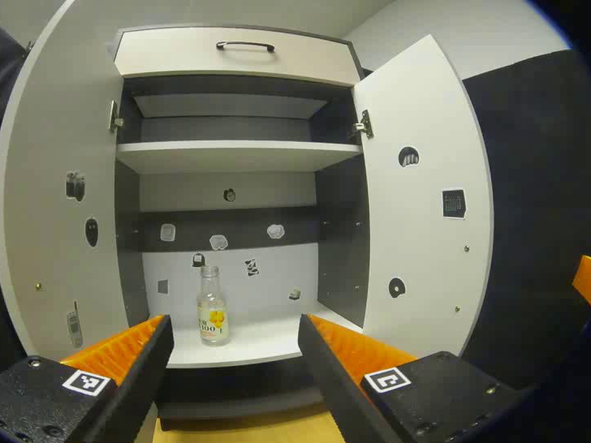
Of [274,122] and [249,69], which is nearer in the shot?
[249,69]

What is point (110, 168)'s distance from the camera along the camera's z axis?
0.307 metres

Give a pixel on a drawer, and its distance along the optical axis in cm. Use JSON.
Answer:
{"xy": [235, 55], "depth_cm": 39.4}

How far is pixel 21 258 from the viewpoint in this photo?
0.346 feet

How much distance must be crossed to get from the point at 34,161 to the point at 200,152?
0.317 m

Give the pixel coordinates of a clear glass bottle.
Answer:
[212, 307]

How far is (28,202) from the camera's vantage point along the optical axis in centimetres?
11.8

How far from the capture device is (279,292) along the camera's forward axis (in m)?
0.702

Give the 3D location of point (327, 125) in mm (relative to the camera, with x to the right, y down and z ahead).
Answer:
(91, -272, 617)

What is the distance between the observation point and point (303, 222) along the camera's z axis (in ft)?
2.345

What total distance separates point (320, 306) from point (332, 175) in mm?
407

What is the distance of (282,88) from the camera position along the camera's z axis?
0.481 meters

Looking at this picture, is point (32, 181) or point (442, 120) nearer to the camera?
point (32, 181)

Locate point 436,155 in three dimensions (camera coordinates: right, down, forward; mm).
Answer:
(209, -100, 325)

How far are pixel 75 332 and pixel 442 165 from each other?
0.494 meters

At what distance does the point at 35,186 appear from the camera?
127 millimetres

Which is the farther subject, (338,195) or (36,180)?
(338,195)

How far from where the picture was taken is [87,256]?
225 millimetres

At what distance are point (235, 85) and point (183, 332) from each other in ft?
2.047
